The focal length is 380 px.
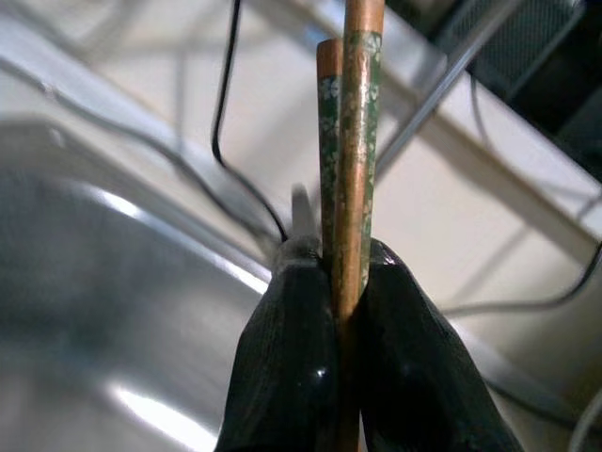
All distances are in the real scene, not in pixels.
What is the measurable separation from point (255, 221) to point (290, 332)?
348 mm

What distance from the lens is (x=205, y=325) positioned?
1.144ft

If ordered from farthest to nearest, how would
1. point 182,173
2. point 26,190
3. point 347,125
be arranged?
point 182,173, point 26,190, point 347,125

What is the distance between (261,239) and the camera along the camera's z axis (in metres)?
0.39

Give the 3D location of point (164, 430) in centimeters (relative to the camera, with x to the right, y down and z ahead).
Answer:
(-13.0, 19.7, 35.8)

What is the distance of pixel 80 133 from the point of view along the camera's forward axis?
0.33 metres

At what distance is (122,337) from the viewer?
0.35 m

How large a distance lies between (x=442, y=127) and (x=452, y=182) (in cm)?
5.9

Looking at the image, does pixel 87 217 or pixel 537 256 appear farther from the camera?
pixel 537 256

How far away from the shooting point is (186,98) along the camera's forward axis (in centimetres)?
38.9

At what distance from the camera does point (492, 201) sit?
0.40 m

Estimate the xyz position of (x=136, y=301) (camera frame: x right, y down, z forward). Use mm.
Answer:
(-148, 71, 340)

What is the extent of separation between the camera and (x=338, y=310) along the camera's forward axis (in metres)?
0.07

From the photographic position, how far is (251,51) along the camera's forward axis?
0.37m

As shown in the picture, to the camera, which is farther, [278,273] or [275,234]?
[275,234]

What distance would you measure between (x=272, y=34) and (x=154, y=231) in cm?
21.3

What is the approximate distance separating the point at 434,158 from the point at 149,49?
0.30 metres

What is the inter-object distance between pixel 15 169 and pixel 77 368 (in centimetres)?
18.8

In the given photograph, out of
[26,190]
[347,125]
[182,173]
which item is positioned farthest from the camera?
[182,173]

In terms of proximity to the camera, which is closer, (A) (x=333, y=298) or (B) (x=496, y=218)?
(A) (x=333, y=298)

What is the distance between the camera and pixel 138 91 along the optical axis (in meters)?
0.39

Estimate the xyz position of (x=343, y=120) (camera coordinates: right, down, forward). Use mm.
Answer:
(8, -19, 69)
